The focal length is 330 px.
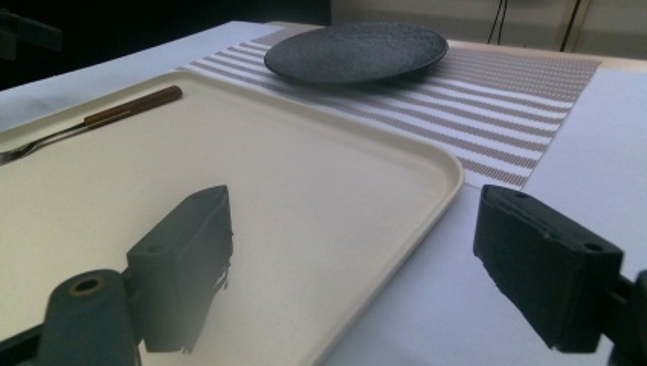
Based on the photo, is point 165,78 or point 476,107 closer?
point 476,107

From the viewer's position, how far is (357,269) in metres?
0.163

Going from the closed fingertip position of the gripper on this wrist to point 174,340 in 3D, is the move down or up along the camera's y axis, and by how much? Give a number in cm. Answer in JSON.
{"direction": "down", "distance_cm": 2.7}

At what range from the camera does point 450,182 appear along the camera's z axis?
204 millimetres

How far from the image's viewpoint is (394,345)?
136mm

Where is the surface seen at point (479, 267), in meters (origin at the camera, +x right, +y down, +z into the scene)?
(0.076, 0.041, 0.161)

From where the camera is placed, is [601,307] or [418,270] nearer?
[601,307]

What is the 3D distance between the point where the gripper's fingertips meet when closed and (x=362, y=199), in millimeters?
93

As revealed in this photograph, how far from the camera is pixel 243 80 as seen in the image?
39.6 cm

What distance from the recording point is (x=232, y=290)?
16.1cm

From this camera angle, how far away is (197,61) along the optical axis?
0.476m

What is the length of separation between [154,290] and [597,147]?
27.8 centimetres

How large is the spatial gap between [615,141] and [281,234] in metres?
0.239

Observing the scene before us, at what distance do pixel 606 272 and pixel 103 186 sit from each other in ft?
0.937

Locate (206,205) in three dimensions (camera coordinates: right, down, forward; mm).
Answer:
(-29, 6, 83)

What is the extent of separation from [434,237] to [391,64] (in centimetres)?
24.5

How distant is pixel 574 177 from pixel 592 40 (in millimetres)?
1370

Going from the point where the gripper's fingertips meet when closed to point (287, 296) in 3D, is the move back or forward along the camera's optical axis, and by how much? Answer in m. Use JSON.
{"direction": "forward", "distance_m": 0.043}

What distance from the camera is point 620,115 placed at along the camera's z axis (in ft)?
0.837

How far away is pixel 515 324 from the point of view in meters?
0.137

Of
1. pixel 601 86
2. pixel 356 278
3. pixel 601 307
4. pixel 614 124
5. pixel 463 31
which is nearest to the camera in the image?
pixel 601 307

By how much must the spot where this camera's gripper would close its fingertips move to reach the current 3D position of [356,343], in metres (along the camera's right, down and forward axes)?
(0.005, 0.061, 0.025)

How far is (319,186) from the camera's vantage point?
21.8cm

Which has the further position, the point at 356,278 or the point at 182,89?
the point at 182,89

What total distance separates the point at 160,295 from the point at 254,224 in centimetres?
13.2

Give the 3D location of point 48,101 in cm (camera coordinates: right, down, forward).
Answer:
(-34.4, -10.2, 41.1)

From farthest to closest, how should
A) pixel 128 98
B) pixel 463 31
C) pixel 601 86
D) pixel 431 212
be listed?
pixel 463 31 > pixel 128 98 > pixel 601 86 > pixel 431 212
